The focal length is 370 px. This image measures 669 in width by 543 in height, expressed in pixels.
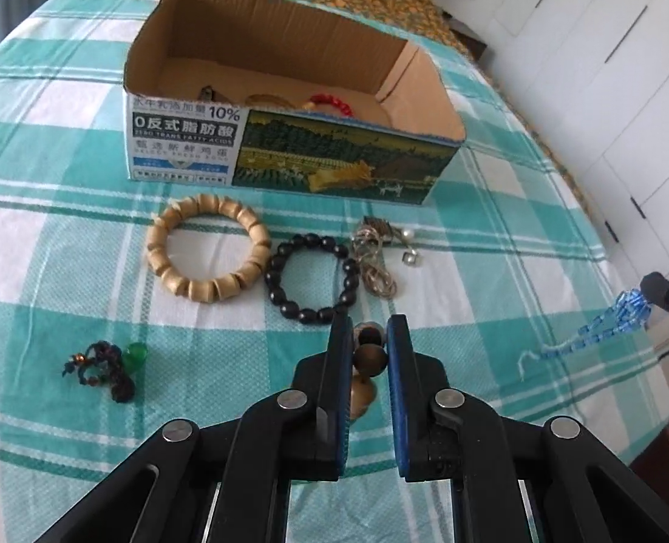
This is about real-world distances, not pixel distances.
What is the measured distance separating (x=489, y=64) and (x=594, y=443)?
2.99 meters

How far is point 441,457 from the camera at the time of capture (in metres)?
0.07

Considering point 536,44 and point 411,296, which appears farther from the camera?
point 536,44

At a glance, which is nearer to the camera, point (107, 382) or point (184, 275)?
point (107, 382)

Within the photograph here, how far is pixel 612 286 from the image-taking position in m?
0.41

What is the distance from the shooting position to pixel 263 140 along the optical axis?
251 mm

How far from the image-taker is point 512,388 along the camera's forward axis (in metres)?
0.27

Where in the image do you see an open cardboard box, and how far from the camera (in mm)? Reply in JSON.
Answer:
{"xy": [273, 145], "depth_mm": 257}

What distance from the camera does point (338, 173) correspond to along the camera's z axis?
29.6cm

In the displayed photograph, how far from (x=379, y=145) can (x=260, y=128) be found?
93 mm

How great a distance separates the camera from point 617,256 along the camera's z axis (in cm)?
157.4

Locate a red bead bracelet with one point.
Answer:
(334, 102)

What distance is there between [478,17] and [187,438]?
3.13m

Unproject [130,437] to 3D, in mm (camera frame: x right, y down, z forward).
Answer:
(-112, 93, 169)

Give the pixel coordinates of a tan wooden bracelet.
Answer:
(209, 254)

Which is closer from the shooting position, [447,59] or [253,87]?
[253,87]

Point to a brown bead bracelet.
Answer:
[370, 363]

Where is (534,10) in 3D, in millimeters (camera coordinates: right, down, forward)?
(1373, -1794, 1864)

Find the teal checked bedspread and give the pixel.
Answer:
(6, 218)

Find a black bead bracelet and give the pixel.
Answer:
(312, 278)

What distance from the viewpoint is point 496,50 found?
89.24 inches

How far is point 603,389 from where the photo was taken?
30.6 cm

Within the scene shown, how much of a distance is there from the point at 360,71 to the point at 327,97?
0.07 meters
